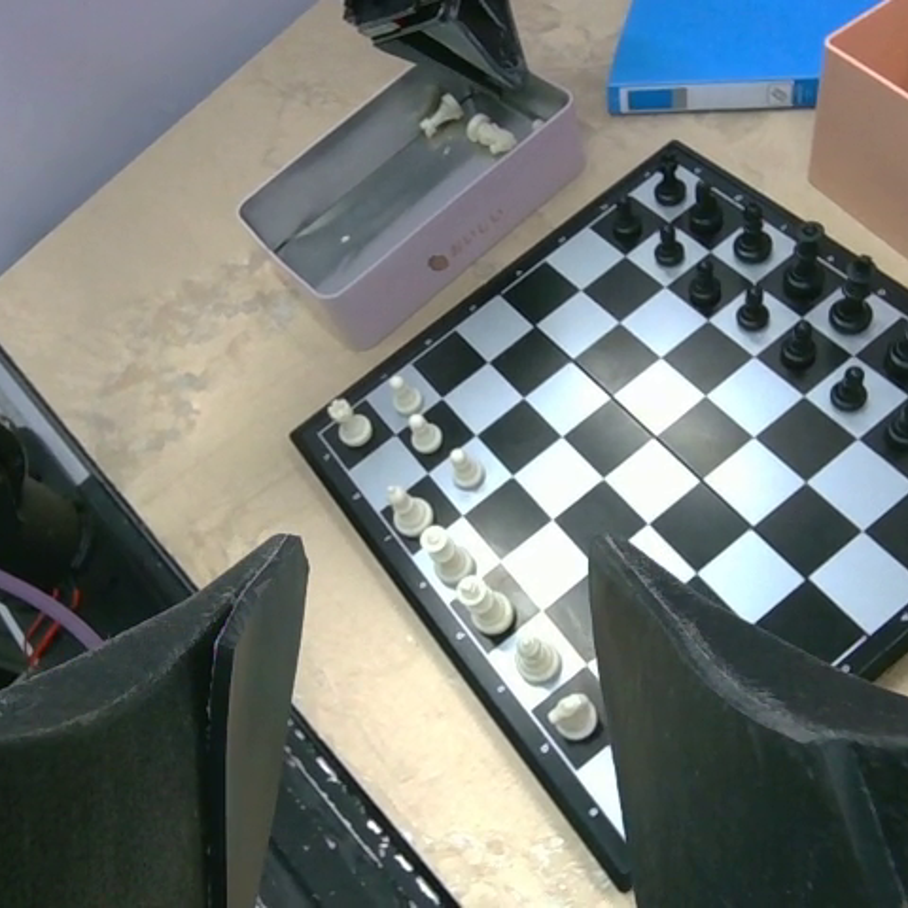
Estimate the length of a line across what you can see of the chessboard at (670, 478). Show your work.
Real span ~ 28.0 cm
Opposite edges: (454, 663), (899, 285)
Span in the image = sqrt((899 - 454)**2 + (663 - 285)**2) = 584 px
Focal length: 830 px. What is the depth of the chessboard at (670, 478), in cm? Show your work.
Depth = focal length * real span / span in the image = 830 * 28.0 / 584 = 39.8 cm
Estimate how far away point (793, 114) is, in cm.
48.1
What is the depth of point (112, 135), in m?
0.650
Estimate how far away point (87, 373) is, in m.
0.547
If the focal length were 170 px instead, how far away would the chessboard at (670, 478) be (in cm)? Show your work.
Depth = focal length * real span / span in the image = 170 * 28.0 / 584 = 8.2 cm
